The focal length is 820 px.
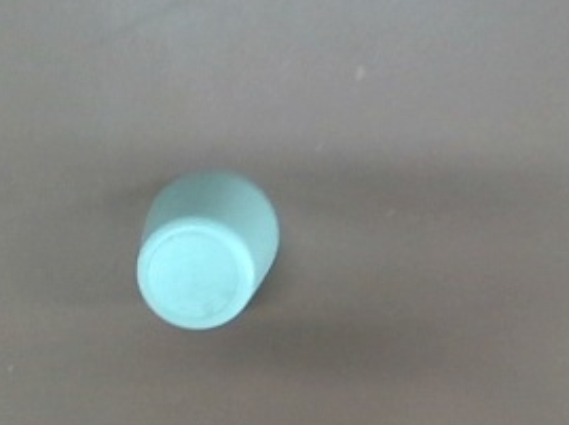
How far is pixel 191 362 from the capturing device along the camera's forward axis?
19.14 inches

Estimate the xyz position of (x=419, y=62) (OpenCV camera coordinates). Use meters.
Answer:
(0.073, -0.081, 0.446)

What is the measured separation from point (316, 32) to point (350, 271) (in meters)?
0.135

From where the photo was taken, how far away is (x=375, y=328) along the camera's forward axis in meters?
0.480

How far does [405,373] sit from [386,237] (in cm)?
8.5

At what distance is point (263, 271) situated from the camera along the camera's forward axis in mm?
431

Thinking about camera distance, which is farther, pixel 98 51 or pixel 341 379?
pixel 341 379

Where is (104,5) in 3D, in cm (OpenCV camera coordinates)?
(-9.4, -10.8, 44.3)

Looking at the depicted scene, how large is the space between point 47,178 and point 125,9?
4.04 inches

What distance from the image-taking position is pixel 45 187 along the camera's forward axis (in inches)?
18.31

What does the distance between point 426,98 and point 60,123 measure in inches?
7.90

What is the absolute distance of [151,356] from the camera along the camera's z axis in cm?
48.6

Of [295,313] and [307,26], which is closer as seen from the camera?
[307,26]

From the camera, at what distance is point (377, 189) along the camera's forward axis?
1.515 feet

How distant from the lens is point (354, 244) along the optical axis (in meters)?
0.469

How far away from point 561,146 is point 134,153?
0.238m

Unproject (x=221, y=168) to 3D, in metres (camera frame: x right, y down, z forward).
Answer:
(-0.035, -0.024, 0.461)

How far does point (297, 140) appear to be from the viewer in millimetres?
457

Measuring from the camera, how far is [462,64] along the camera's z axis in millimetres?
446

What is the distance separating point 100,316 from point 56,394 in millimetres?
58

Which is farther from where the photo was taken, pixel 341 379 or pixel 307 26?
pixel 341 379
